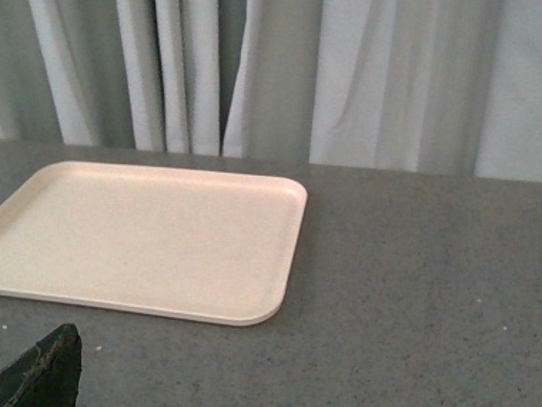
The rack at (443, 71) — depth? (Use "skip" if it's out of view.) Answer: skip
Say the depth of the point at (497, 182). Answer: approx. 25.7 in
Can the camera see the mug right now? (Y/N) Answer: N
What's the range from the camera to the point at (422, 143)? Answer: approx. 25.3 in
